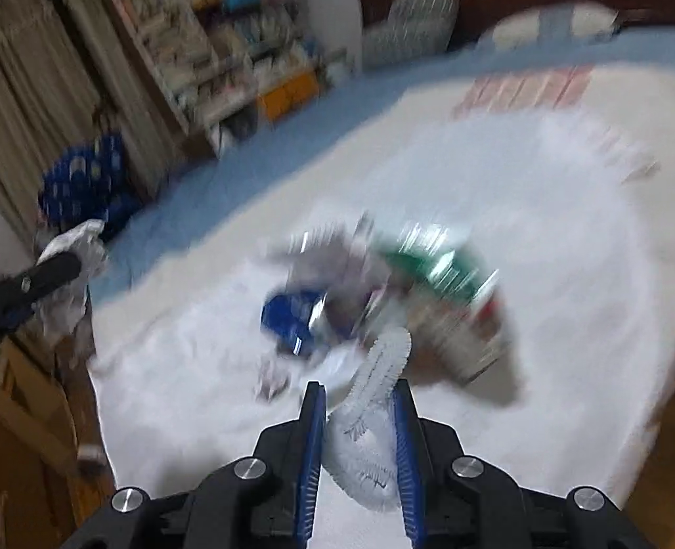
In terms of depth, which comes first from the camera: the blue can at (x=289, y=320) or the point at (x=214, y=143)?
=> The blue can at (x=289, y=320)
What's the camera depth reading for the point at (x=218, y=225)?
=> 909 mm
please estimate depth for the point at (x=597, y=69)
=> 701 mm
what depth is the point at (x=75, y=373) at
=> 1852 mm
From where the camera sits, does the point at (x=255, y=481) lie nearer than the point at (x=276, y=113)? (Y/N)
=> Y
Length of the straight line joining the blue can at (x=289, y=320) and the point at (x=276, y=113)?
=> 2143 mm
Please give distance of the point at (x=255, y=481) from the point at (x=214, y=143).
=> 2214 mm
